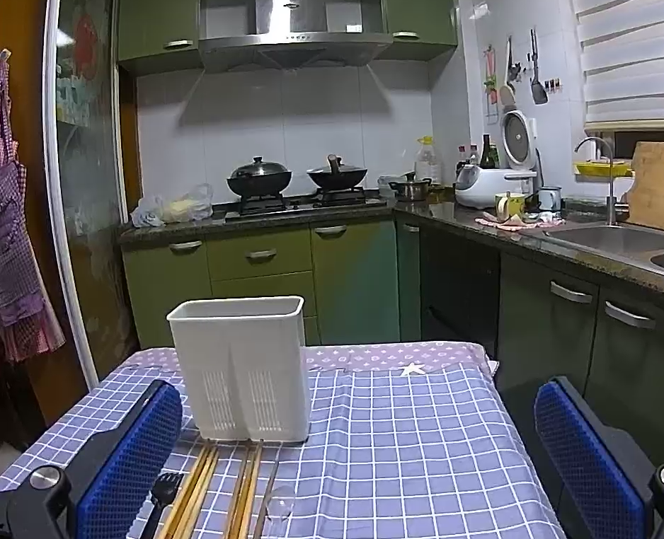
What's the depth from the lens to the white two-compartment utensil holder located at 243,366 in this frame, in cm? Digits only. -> 45.4
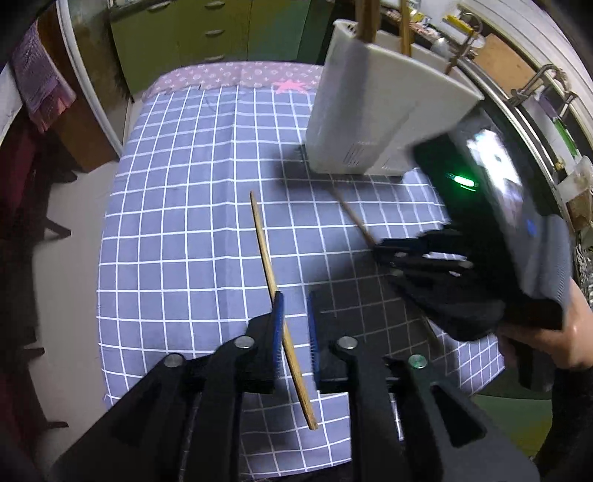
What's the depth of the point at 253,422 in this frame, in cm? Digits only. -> 15.6
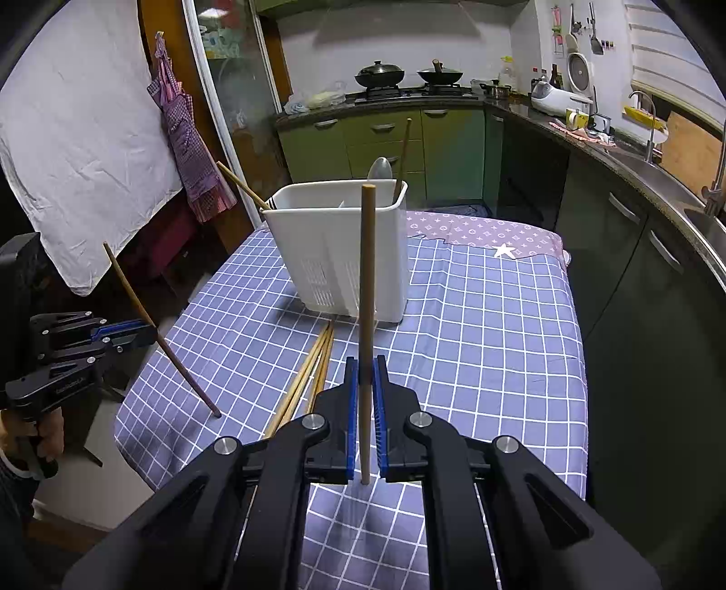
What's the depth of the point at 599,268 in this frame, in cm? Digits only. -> 62.1
